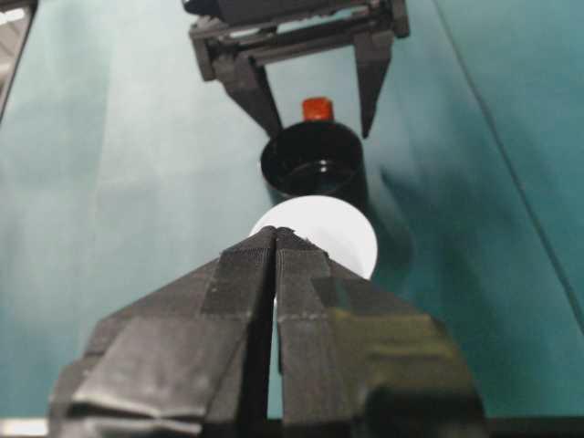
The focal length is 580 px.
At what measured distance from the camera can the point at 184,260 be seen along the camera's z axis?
0.43 m

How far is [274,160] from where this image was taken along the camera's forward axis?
1.346 feet

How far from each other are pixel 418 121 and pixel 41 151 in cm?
35.5

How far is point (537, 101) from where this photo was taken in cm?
46.6

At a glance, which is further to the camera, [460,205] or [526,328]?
[460,205]

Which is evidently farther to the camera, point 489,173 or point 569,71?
point 569,71

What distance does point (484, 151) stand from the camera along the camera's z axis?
44.5cm

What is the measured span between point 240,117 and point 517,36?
0.866 ft

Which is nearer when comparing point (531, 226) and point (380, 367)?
point (380, 367)

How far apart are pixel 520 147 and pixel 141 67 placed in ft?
1.27

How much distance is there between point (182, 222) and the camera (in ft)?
1.50

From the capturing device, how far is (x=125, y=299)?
42.4cm

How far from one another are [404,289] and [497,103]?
0.20m

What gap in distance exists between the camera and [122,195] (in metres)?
0.49

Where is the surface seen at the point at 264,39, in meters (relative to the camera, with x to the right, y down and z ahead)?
(-0.024, -0.125, 0.345)

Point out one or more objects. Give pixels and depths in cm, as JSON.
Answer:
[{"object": "holder", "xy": [310, 164], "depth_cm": 43.6}, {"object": "cup", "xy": [333, 233], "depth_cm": 36.9}]

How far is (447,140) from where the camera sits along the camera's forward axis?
45.8 cm

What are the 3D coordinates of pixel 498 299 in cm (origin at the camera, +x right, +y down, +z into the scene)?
(12.6, 3.5, 36.9)
